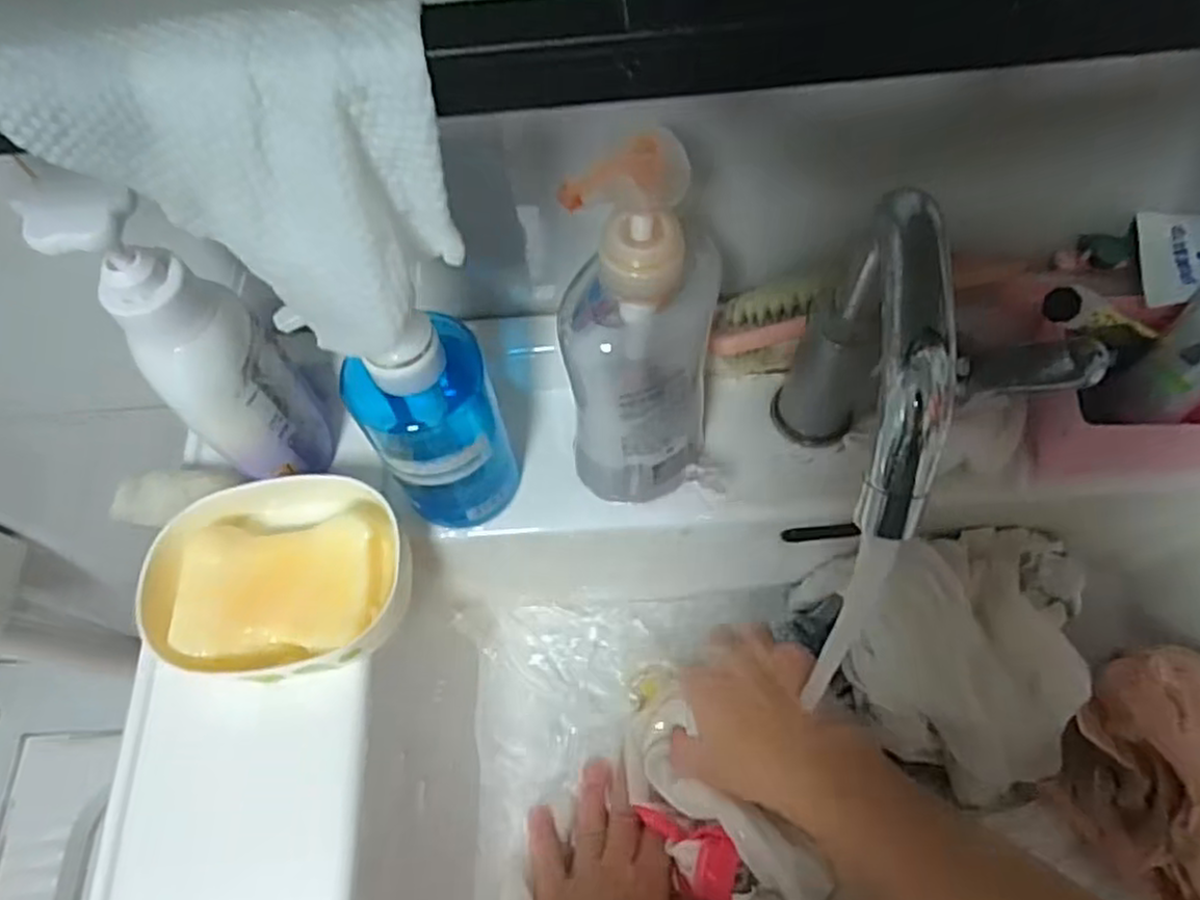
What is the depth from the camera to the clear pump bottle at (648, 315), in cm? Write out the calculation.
Opposite edges: (644, 130), (637, 503)
Physical span across the line of sight ~ 17.7 cm
Span in the image = sqrt((644 - 637)**2 + (503 - 130)**2) = 373 px
Focal length ~ 760 px
Depth = focal length * physical span / span in the image = 760 * 17.7 / 373 = 36.1 cm
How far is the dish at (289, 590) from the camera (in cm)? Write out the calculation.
Opposite edges: (138, 578), (410, 576)
Physical span across the line of sight ~ 15.1 cm
Span in the image = sqrt((410 - 138)**2 + (578 - 576)**2) = 272 px
Depth = focal length * physical span / span in the image = 760 * 15.1 / 272 = 42.2 cm
